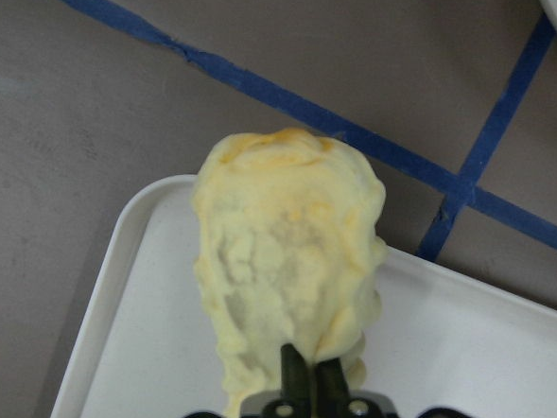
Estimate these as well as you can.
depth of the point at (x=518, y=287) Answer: 206 mm.
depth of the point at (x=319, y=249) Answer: 131 mm.
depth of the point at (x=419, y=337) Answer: 205 mm.
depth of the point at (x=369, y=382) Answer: 207 mm.
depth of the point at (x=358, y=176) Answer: 138 mm.
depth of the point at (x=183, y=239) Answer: 202 mm.
